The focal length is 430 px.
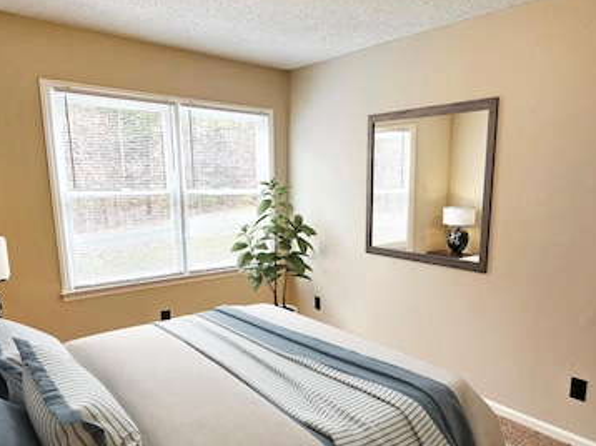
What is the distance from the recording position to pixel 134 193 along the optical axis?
3.41m

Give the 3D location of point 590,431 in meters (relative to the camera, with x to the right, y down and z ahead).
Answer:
(1.62, 1.16, 2.15)

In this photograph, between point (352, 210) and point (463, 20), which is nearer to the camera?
point (463, 20)

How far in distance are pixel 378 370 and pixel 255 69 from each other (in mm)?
2967

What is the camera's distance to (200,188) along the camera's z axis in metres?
3.73

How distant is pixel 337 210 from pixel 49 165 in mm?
2097

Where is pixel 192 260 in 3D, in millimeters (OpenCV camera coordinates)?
(-870, 335, 3724)

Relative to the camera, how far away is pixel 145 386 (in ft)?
5.77

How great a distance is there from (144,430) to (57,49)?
8.49 feet

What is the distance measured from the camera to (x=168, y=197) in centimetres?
357

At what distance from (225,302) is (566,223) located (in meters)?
2.77

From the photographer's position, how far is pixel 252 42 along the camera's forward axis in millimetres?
3311

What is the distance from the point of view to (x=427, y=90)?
2922 millimetres

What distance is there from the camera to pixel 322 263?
3946mm

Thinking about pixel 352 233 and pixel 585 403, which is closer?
pixel 585 403

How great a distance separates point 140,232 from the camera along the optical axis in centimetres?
347

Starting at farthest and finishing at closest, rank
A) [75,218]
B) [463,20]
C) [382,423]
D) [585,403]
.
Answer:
[75,218]
[463,20]
[585,403]
[382,423]

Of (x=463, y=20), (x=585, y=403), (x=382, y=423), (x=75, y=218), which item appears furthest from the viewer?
(x=75, y=218)

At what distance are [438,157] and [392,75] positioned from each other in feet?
2.38

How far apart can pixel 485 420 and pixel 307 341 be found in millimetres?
924

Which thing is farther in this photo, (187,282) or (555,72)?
(187,282)

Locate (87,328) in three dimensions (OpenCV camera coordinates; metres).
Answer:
(-1.49, 0.78, 3.20)

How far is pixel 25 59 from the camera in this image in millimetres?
2947
